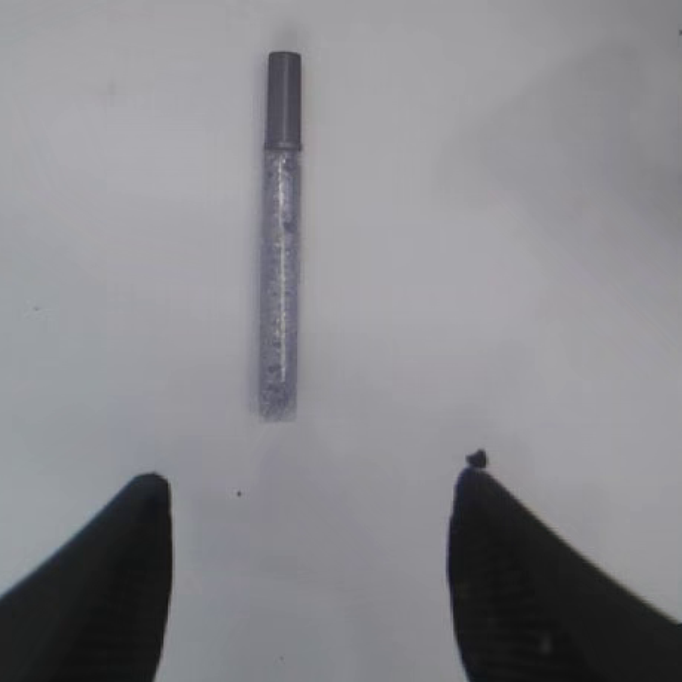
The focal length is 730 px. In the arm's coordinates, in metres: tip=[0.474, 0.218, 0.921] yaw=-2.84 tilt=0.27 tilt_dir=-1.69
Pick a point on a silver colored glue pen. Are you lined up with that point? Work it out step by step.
Silver colored glue pen: at (283, 130)
Spot straight below the gripper: (262, 379)
Error right in the picture: about 0.007 m
Error up in the picture: about 0.088 m
Picture right, in the arm's axes = (cos(yaw), sin(yaw)) = (cos(-2.84), sin(-2.84)) = (-0.955, -0.297)
Picture up, in the arm's axes = (-sin(yaw), cos(yaw)) = (0.297, -0.955)
Move = error right * picture right + error up * picture up = 0.007 * (-0.955, -0.297) + 0.088 * (0.297, -0.955) = (0.019, -0.086) m
Goal = tip + move = (0.474, 0.218) + (0.019, -0.086) = (0.493, 0.132) m
Length of the move = sqrt(0.019^2 + (-0.086)^2) = 0.088 m
Lined up (within 0.02 m)? 0.088 >= 0.02, so no
